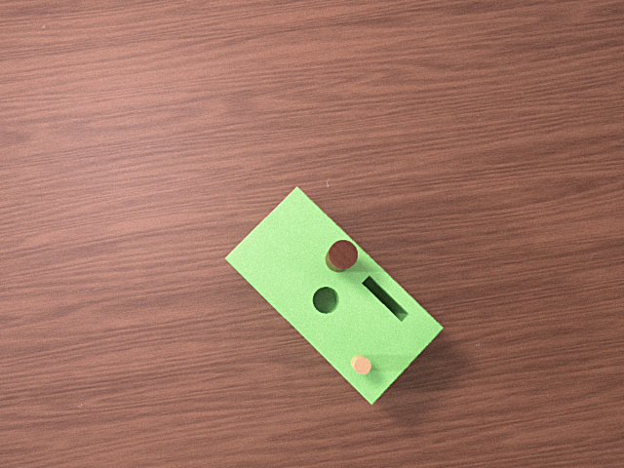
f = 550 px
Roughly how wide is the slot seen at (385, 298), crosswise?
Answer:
6 mm
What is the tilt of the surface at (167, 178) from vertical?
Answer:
90°
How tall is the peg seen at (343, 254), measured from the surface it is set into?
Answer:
28 mm
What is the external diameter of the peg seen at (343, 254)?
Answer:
14 mm
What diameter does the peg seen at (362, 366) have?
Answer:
8 mm
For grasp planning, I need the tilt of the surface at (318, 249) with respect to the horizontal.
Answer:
0°
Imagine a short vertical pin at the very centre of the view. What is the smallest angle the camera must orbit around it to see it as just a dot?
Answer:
8°
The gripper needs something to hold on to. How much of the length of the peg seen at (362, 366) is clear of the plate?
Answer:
15 mm
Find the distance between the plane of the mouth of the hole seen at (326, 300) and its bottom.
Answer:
18 mm
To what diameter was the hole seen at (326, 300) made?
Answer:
14 mm
